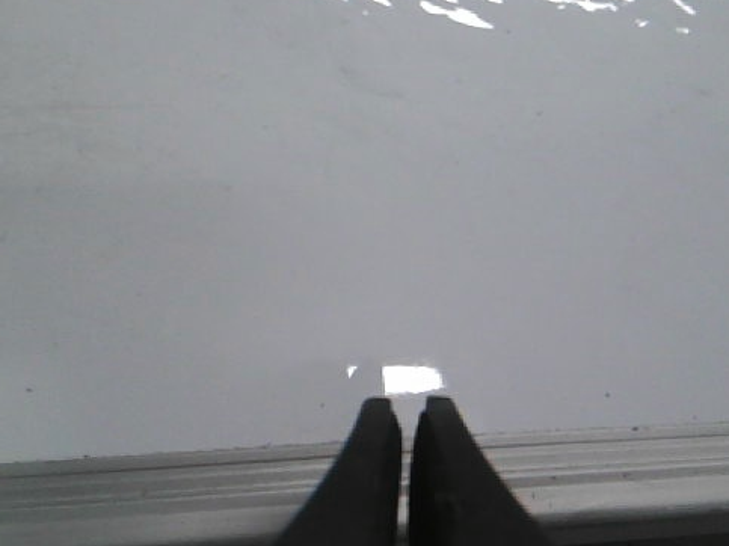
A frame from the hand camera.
the surface at x=530, y=71 camera depth: 192 mm
the surface at x=295, y=303 camera depth: 174 mm
the surface at x=301, y=208 camera depth: 178 mm
the surface at x=384, y=424 camera depth: 102 mm
the surface at x=92, y=411 camera depth: 165 mm
